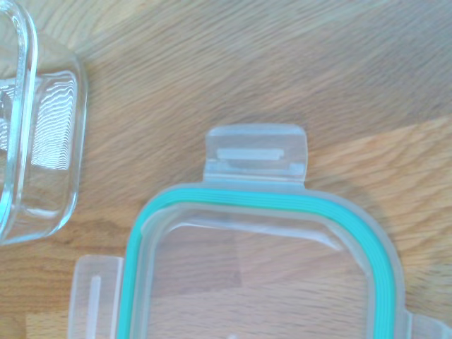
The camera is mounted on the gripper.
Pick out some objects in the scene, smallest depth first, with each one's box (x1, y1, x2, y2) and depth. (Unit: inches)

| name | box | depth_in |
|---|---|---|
| clear plastic container lid | [69, 124, 452, 339] | 7.3 |
| clear glass container | [0, 0, 88, 244] | 9.0 |

